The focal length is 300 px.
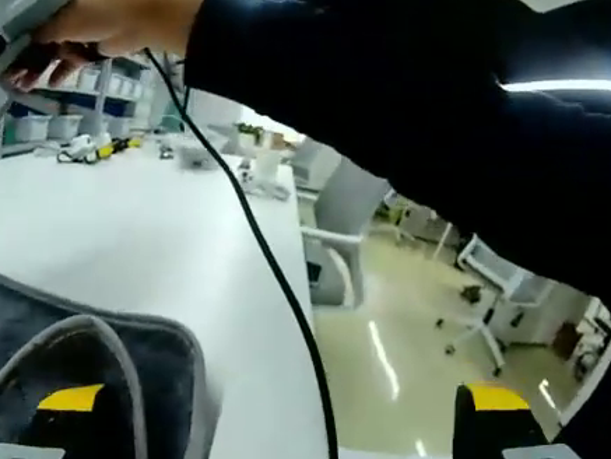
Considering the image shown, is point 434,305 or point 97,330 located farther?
point 434,305

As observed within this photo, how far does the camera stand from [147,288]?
221 mm

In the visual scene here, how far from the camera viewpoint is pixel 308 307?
259mm

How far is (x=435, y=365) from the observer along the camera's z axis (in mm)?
1461

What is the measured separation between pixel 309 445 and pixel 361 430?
111.1cm

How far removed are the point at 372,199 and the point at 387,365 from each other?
3.261 ft

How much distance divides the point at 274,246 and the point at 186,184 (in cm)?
38.4

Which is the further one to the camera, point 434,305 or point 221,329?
point 434,305

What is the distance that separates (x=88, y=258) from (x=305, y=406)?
9.67 inches

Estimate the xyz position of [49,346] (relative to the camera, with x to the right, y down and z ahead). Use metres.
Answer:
(-0.110, 0.047, 0.085)

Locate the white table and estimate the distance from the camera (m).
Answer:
(134, 226), 0.345 m

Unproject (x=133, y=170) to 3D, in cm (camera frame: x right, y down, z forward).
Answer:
(-47.3, -17.8, 72.1)

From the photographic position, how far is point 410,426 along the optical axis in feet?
3.36

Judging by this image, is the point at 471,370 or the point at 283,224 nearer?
the point at 283,224

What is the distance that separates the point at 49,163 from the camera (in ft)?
2.22

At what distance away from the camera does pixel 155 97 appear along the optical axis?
4.40m

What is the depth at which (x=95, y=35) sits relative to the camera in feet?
0.46

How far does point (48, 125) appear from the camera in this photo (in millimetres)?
1973
